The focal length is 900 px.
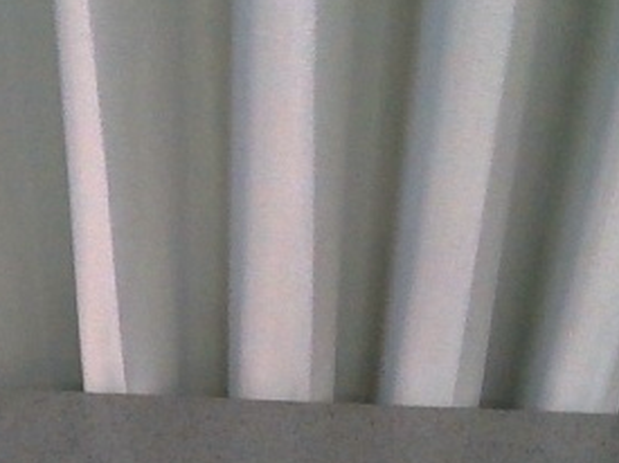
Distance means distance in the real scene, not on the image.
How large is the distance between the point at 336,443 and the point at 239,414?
73 millimetres

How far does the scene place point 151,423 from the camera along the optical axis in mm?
598

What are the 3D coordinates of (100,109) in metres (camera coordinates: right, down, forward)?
(-0.125, -0.072, 0.538)

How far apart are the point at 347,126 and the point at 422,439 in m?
0.210

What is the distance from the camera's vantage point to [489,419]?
0.626 metres

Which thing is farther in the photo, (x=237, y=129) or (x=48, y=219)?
(x=48, y=219)

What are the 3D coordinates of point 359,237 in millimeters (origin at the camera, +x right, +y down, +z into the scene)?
(32, 5, 623)

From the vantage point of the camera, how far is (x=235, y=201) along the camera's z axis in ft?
1.946

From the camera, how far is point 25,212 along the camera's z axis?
0.612 m

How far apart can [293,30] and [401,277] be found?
0.184 m

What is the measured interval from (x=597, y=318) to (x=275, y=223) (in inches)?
8.68

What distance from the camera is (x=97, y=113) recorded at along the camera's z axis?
0.539m

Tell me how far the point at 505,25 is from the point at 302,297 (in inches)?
8.04

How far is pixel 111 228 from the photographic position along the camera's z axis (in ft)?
1.882

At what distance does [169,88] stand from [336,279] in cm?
16.5

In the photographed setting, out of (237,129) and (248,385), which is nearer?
(237,129)

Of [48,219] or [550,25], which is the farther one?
[48,219]

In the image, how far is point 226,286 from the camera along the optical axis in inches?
25.54

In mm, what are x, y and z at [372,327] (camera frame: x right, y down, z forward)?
(45, 70, 653)

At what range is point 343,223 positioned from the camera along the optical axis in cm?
60.0

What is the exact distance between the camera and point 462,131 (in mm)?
560
